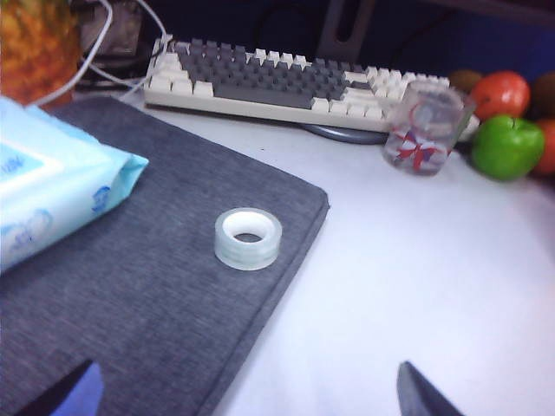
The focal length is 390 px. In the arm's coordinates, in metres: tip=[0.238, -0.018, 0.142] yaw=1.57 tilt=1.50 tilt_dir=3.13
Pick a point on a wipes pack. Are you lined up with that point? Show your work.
Wipes pack: pixel (62, 178)
Going straight down, the gripper lands: below the picture
Offset right in the picture ≈ -0.119 m
Offset up in the picture ≈ 0.150 m
Picture right, in the arm's axes = (cos(yaw), sin(yaw)) = (cos(1.57), sin(1.57)) = (0.001, 1.000)
Picture up, in the arm's axes = (-sin(yaw), cos(yaw)) = (-1.000, 0.001)
Move = offset right × picture right + offset up × picture up = -0.119 × (0.001, 1.000) + 0.150 × (-1.000, 0.001) = (-0.150, -0.119) m
Goal = tip + move = (0.238, -0.018) + (-0.150, -0.119) = (0.088, -0.137) m
Distance to move = √((-0.150)² + (-0.119)²) = 0.191 m
Lined up (within 0.02 m)? 0.191 ≥ 0.02, so no
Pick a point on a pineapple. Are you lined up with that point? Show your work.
Pineapple: pixel (39, 38)
Going straight down, the gripper lands: below the picture
Offset right in the picture ≈ -0.215 m
Offset up in the picture ≈ 0.317 m
Picture right, in the arm's axes = (cos(yaw), sin(yaw)) = (cos(1.57), sin(1.57)) = (0.001, 1.000)
Picture up, in the arm's axes = (-sin(yaw), cos(yaw)) = (-1.000, 0.001)
Move = offset right × picture right + offset up × picture up = -0.215 × (0.001, 1.000) + 0.317 × (-1.000, 0.001) = (-0.317, -0.215) m
Goal = tip + move = (0.238, -0.018) + (-0.317, -0.215) = (-0.079, -0.233) m
Distance to move = √((-0.317)² + (-0.215)²) = 0.383 m
Lined up (within 0.02 m)? 0.383 ≥ 0.02, so no
